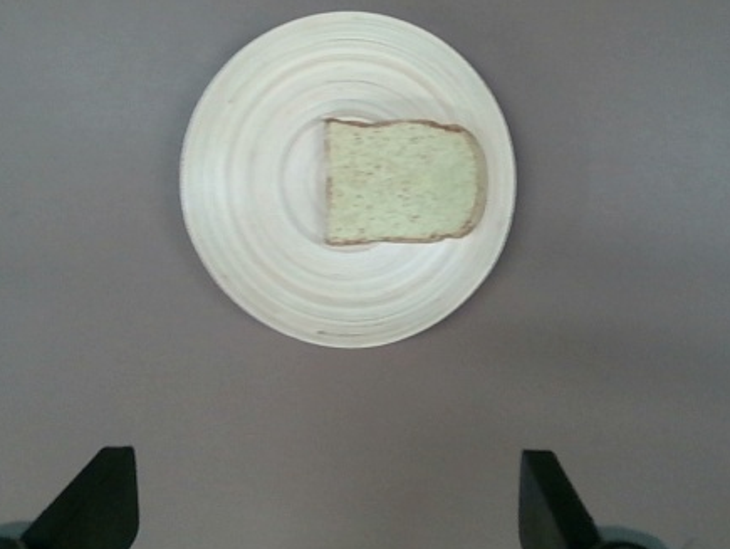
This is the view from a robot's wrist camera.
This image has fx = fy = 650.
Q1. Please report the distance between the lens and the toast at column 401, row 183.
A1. 57.9 centimetres

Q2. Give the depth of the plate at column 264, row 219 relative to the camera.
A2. 60.4 centimetres

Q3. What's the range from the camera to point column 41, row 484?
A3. 68.6 centimetres

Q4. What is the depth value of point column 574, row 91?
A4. 59.7 centimetres

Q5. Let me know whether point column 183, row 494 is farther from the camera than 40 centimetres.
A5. yes

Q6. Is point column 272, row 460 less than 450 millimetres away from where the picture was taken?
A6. no

